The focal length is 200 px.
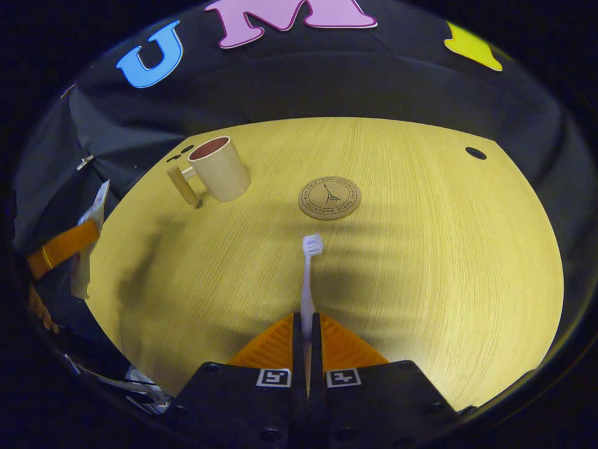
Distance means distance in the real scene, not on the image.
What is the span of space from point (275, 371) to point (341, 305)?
13.4cm

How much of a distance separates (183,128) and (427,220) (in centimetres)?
83.6

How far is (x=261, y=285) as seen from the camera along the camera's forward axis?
21.6cm

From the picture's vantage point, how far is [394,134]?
0.39m

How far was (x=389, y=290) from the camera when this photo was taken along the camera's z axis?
18.4 cm

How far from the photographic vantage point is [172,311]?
0.21 metres

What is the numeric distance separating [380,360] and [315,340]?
0.137 ft

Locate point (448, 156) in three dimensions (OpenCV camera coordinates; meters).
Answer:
(0.315, -0.167, 0.312)

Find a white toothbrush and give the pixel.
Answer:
(307, 298)

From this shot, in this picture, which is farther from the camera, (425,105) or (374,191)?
(425,105)

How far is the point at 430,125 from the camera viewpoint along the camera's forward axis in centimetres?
39.2

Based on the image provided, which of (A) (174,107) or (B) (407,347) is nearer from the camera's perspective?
(B) (407,347)

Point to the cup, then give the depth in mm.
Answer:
(220, 169), 272 mm

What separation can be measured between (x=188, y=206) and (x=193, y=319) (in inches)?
9.59

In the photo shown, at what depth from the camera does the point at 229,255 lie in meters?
0.25

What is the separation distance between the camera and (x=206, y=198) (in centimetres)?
34.7

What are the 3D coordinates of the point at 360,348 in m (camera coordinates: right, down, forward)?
(0.035, 0.078, 0.088)

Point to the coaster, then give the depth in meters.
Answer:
[329,197], 0.286 meters

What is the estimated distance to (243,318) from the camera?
0.19 meters

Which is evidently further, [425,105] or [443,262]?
[425,105]
